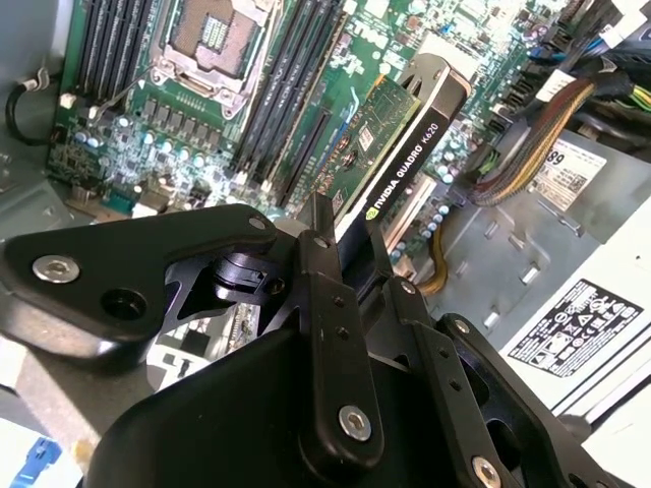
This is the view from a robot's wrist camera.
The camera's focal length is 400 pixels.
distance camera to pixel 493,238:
30 centimeters
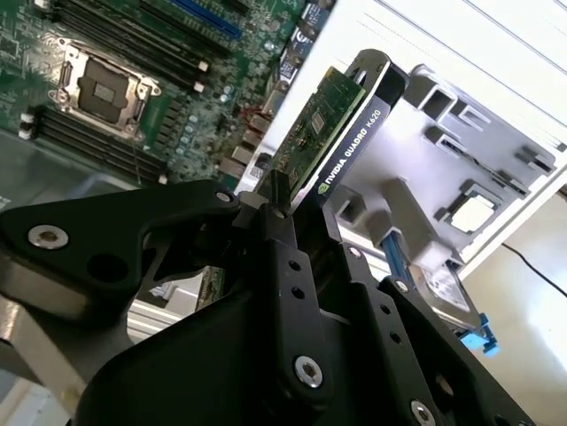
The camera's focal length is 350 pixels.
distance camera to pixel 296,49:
25 centimeters
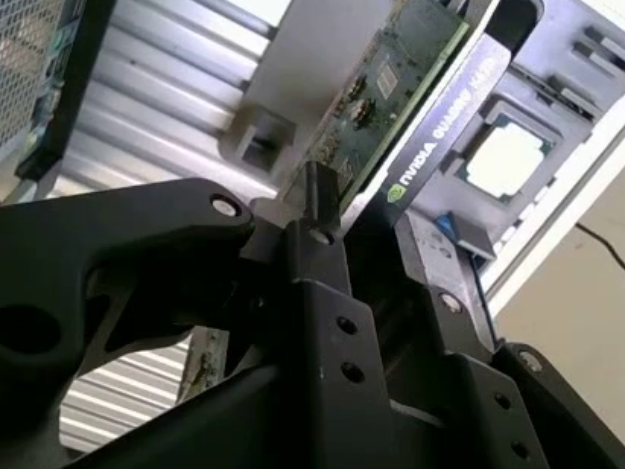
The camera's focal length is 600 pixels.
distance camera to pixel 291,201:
14 centimeters
